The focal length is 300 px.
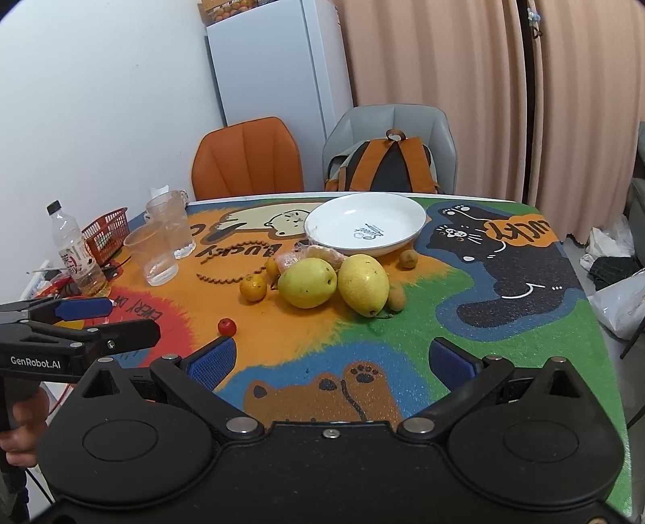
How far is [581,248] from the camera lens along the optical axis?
1483 mm

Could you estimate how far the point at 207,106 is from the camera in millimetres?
1166

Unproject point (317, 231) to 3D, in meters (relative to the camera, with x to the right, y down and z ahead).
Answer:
(-0.025, -0.059, 0.510)

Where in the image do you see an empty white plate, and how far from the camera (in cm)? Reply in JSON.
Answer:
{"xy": [403, 214], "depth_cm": 52.7}

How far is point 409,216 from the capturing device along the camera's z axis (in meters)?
0.512

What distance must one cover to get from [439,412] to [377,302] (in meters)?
0.281

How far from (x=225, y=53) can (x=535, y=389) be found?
1506 millimetres

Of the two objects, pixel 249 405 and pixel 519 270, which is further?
pixel 519 270

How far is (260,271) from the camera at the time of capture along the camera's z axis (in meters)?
0.478

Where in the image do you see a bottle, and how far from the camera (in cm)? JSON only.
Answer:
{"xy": [77, 254], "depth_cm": 41.5}

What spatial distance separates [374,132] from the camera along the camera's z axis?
3.213 feet

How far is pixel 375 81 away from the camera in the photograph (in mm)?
1407

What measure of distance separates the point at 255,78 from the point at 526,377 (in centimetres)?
140.7

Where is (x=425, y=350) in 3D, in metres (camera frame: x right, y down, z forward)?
(0.103, 0.093, 0.310)

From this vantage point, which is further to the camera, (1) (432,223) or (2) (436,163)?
(2) (436,163)

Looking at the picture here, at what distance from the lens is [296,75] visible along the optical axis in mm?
1076

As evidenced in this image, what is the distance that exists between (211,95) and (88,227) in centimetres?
87.7

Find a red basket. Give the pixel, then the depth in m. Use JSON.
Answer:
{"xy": [107, 234], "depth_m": 0.617}

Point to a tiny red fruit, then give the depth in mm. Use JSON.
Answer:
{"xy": [227, 325], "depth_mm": 361}

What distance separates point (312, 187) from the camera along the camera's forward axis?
1.349 metres

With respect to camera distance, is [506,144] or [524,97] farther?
[506,144]
